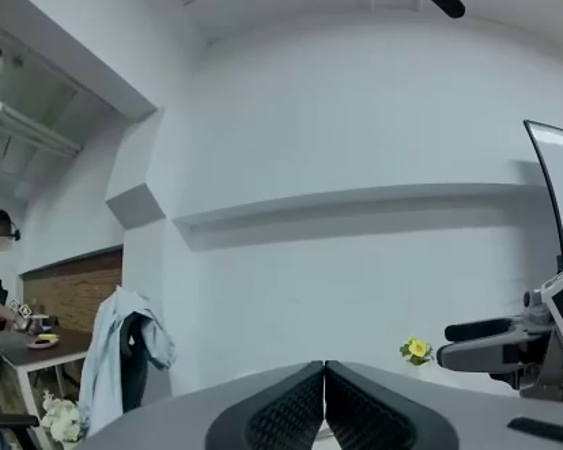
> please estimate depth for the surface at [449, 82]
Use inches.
29.9 inches
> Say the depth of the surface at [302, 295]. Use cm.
88.7 centimeters
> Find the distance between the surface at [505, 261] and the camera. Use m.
0.589 meters
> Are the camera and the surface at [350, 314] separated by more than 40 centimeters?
yes
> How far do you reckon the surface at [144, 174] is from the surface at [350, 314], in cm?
117.7 centimeters
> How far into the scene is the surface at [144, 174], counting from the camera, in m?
0.963 meters
